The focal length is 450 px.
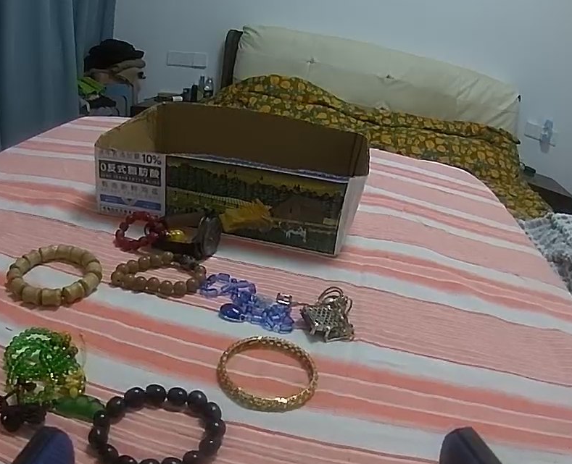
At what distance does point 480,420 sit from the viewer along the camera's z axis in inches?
10.84

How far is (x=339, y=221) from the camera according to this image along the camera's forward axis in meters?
0.447

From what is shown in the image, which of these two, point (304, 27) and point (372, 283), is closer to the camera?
point (372, 283)

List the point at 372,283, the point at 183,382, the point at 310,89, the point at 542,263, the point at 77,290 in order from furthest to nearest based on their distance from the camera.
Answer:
the point at 310,89
the point at 542,263
the point at 372,283
the point at 77,290
the point at 183,382

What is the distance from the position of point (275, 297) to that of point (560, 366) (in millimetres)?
274

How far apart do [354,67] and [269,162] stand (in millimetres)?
1958

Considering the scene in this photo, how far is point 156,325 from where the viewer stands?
1.058 feet

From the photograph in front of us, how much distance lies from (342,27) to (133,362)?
2540 mm

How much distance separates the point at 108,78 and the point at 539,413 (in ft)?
8.680

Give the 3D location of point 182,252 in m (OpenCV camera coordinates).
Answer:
(-0.098, 0.019, 0.413)

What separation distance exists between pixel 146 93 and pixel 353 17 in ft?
4.550

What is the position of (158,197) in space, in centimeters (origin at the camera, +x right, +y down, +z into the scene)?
(-13.5, -3.9, 46.2)

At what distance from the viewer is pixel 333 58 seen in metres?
2.362

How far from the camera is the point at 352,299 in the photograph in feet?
1.294

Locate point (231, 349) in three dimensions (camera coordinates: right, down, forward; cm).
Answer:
(-3.8, 8.3, 30.6)

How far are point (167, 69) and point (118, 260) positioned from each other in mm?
2596

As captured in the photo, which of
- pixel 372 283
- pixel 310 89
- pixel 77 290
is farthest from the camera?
pixel 310 89

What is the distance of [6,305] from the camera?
0.309m

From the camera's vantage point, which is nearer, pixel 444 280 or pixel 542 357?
pixel 542 357

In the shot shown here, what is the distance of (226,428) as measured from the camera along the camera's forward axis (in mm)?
245

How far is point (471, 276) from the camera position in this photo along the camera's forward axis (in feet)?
1.539

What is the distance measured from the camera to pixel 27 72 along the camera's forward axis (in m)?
1.682

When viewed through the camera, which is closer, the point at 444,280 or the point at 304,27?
the point at 444,280
